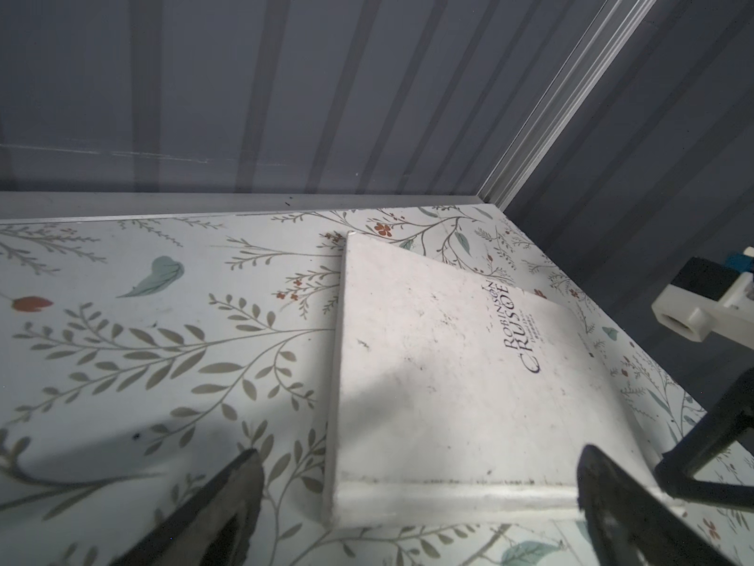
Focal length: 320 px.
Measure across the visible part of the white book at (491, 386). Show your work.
Real span ≈ 15.2 cm
Endpoints: (488, 277), (495, 521)
Apparent span = √((495 − 488)² + (521 − 277)²) = 244 px
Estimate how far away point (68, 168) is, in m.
0.166
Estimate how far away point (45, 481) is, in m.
0.089
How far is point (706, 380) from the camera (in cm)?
38.5
